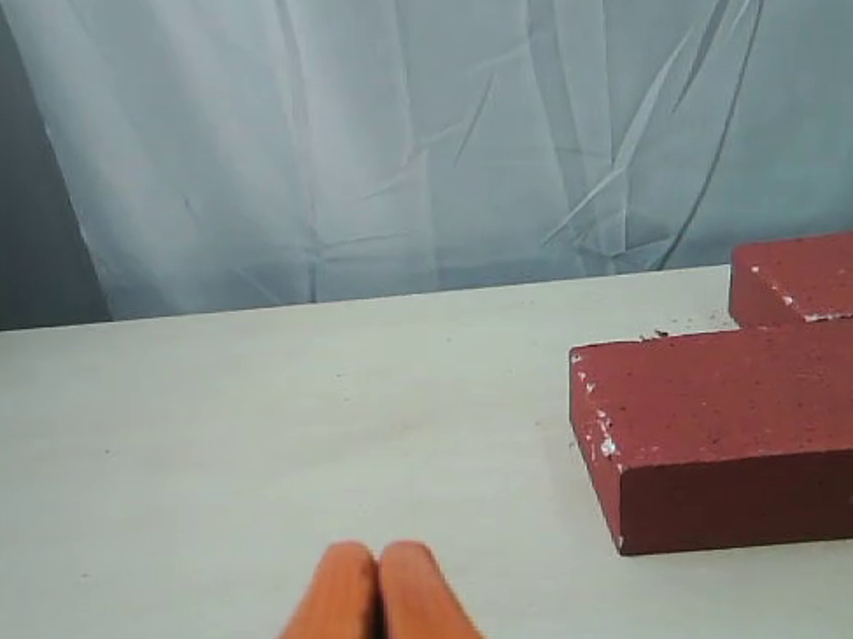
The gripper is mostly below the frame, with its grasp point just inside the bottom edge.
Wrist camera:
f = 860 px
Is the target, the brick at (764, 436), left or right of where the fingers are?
right
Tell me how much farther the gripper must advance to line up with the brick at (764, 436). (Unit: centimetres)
roughly 24.8 centimeters
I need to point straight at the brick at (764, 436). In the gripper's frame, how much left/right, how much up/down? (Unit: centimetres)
17.3 centimeters to the right / 8.5 centimeters down
